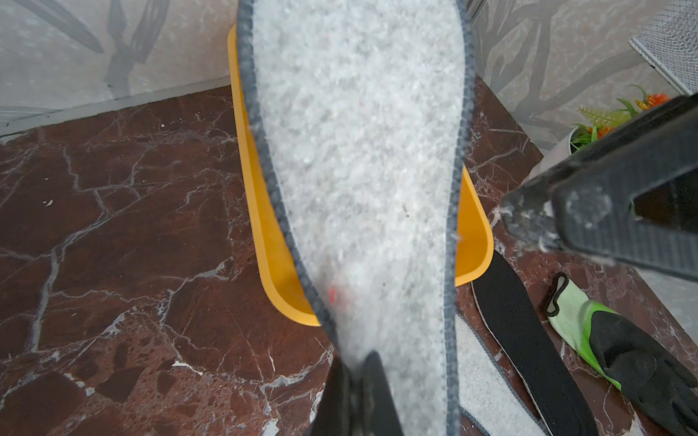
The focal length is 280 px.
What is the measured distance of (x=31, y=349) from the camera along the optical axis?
9.75 inches

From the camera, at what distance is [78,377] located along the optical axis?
9.74 inches

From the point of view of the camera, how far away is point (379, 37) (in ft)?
0.32

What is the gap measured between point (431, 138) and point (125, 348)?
308mm

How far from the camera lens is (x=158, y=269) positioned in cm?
29.0

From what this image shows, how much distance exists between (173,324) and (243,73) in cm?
26.1

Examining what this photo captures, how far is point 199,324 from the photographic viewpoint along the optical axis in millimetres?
280

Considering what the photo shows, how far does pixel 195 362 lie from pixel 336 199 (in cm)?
25.7

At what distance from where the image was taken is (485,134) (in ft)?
1.57

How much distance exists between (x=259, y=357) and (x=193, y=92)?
0.32 metres

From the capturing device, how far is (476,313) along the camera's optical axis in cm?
34.9

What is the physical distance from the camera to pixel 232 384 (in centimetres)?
26.8

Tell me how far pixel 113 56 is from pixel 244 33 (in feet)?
1.14

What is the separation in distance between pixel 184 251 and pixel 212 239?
0.03 metres

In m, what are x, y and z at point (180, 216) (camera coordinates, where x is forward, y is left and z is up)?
(0.312, 0.180, 0.002)

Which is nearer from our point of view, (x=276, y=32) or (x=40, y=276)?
(x=276, y=32)

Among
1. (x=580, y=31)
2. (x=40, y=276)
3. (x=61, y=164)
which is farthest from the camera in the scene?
(x=580, y=31)

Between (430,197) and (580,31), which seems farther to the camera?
(580,31)

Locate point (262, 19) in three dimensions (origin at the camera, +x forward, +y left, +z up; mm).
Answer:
(95, 29, 63)

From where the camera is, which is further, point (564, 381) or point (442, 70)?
point (564, 381)

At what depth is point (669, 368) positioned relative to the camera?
360 millimetres

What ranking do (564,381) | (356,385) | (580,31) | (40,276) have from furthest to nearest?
(580,31) > (564,381) > (40,276) > (356,385)

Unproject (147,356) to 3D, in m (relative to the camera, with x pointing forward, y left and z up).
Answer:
(0.263, 0.177, -0.114)
